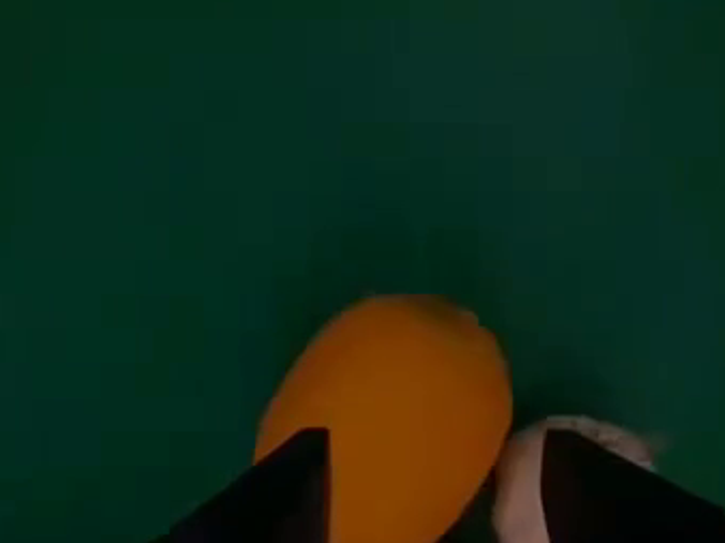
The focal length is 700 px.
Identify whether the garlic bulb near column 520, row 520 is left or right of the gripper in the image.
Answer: Right, as far as I can tell.
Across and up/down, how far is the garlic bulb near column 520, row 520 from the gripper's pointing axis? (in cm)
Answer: Move 2.8 cm right and 5.4 cm down.
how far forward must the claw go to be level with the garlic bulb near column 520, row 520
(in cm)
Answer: 6.5 cm along the approach axis.
